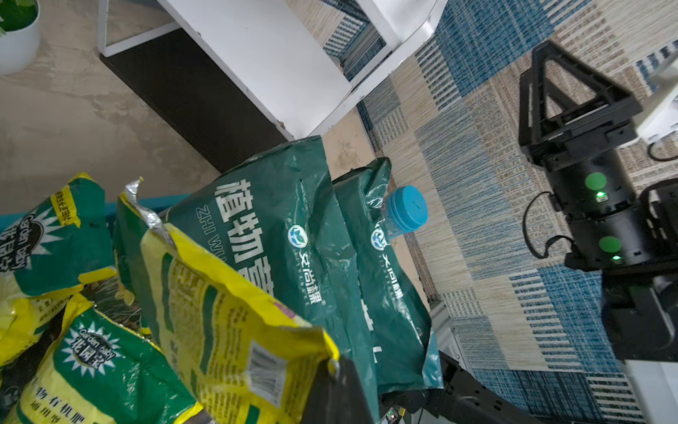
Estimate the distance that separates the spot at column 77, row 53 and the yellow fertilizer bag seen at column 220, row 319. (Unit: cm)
Roughly 50.6 cm.

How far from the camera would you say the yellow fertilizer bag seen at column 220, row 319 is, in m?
Roughly 0.103 m.

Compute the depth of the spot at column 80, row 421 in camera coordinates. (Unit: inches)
Roughly 7.1 in.

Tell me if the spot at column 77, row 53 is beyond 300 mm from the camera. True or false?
True.

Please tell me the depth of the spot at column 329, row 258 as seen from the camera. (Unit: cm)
Roughly 22.6 cm.

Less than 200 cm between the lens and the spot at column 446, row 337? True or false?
True.

